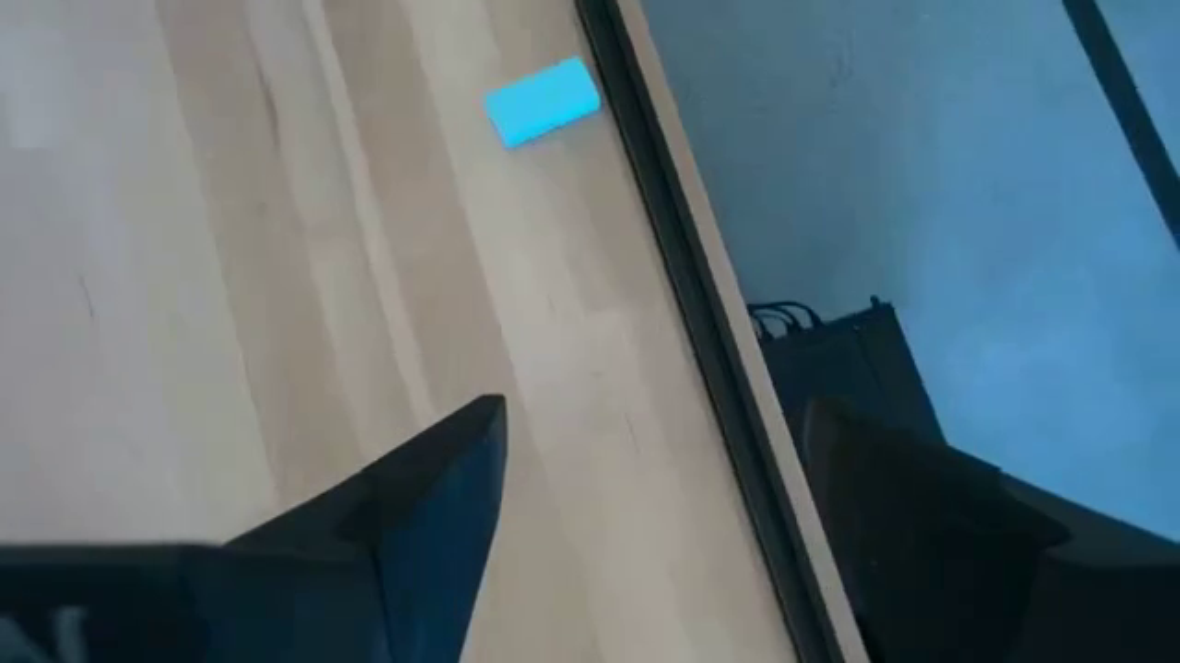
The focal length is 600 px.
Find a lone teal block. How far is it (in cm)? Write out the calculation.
Location: (544, 100)
Endpoints: (492, 124), (594, 79)
Apparent size = sqrt((594 - 492)**2 + (124 - 79)**2) = 111 px
Real size ~ 6.3 cm
Depth = focal length * real size / apparent size = 600 * 6.3 / 111 = 34.1 cm
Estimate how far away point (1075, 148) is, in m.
1.15
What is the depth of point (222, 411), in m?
0.32
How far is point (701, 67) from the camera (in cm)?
112.0
